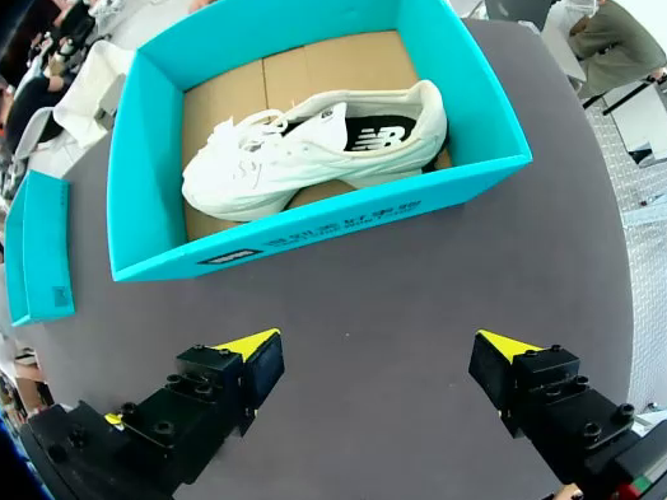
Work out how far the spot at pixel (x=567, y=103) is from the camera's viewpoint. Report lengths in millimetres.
The depth is 275 millimetres.
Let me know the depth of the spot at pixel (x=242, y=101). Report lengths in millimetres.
Roughly 322 millimetres.
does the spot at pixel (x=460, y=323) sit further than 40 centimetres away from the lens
No.
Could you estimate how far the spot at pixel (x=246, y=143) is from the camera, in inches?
9.1 inches, roughly.
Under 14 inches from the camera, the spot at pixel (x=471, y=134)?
Yes.
